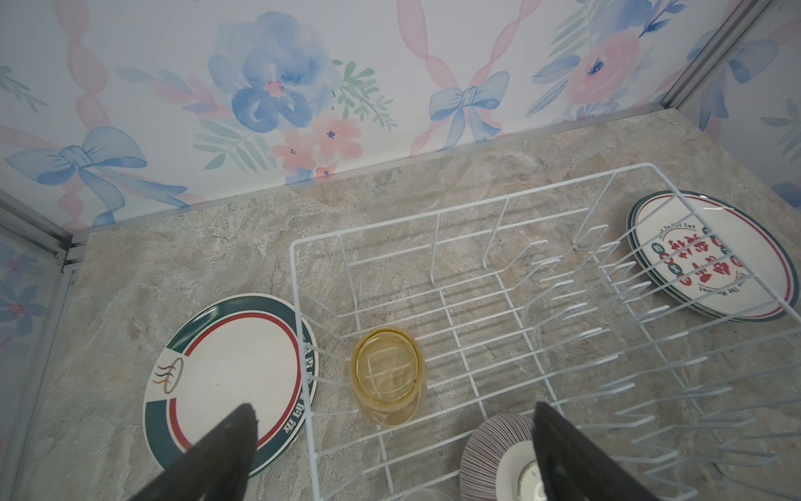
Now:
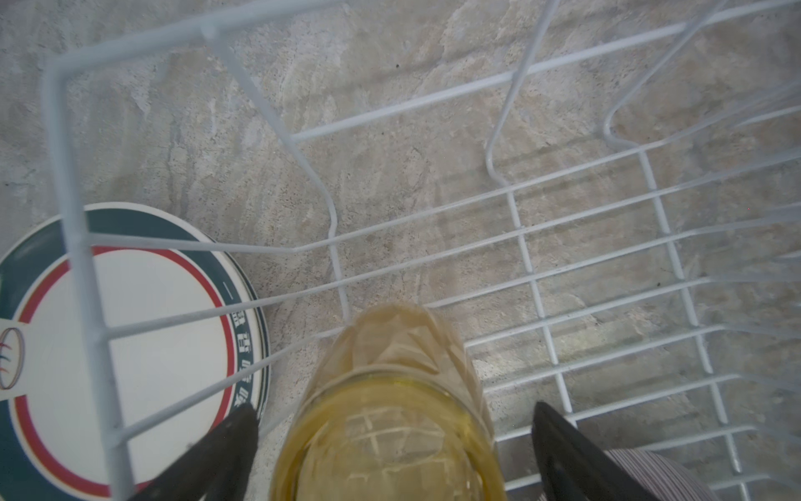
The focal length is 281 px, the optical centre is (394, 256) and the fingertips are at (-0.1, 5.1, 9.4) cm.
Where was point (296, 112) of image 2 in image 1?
[339, 256]
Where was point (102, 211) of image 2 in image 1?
[247, 296]
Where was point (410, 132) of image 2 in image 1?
[394, 265]
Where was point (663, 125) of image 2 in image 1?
[511, 264]
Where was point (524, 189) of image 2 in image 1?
[447, 288]
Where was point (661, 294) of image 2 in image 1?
[514, 334]
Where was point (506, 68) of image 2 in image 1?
[437, 240]
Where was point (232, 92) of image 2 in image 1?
[309, 247]
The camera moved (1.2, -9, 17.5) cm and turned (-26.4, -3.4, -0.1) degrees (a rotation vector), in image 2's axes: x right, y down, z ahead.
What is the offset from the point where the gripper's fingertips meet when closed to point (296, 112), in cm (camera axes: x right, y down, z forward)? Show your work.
Match in image 1: (339, 256)
Lens distortion: small
Corrected for the turn = (339, 256) rotated by (26.4, 3.4, 0.1) degrees = (351, 117)
Parallax in x = 351 - 296 = 55 px
Pixels from centre = 351 - 394 = -43 px
Depth = (focal length * move right - pixels from centre * move ahead) / parallax = (281 * 1.2 - (-43) * 17.5) / 55 = (337.2 - (-752.5)) / 55 = 1089.7 / 55 = 19.8 cm
Right of the camera ≈ -6.9 cm
Down from the camera ≈ -9.5 cm
From the fingertips = (right, down, depth) - fingertips = (-6.9, -9.5, 19.8) - (-0.1, 5.1, 9.4) = (-6.8, -14.6, 10.4) cm
Between the fingers? no
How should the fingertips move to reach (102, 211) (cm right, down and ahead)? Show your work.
Match in image 1: (247, 296)
Lens distortion: small
Corrected for the turn = (247, 296) rotated by (26.4, 3.4, 0.1) degrees = (262, 164)
Parallax in x = 262 - 102 = 160 px
Pixels from centre = 262 - 394 = -132 px
Depth = (focal length * move right - pixels from centre * move ahead) / parallax = (281 * 1.2 - (-132) * 17.5) / 160 = (337.2 - (-2310)) / 160 = 2647.2 / 160 = 16.5 cm
Right of the camera = (x - centre x) * depth / focal length = (102 - 394) * 16.5 / 281 = -17.1 cm
Down from the camera = (y - centre y) * depth / focal length = (211 - 256) * 16.5 / 281 = -2.6 cm
From the fingertips = (right, down, depth) - fingertips = (-17.1, -2.6, 16.5) - (-0.1, 5.1, 9.4) = (-17.0, -7.7, 7.1) cm
Between the fingers? no
